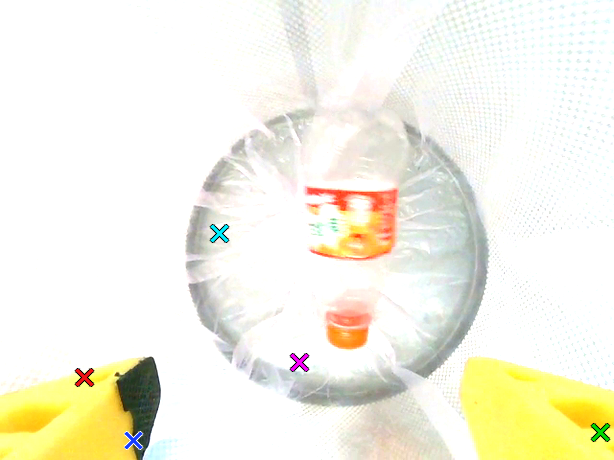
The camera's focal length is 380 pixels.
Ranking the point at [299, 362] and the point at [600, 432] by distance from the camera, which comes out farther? point at [299, 362]
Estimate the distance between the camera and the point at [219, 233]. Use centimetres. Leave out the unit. 27.6
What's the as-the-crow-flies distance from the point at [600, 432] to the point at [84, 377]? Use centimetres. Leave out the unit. 9.6
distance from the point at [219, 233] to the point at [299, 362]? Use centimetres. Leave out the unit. 11.3
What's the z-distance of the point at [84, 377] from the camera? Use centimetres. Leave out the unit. 7.9
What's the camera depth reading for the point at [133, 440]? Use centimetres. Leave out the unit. 8.2
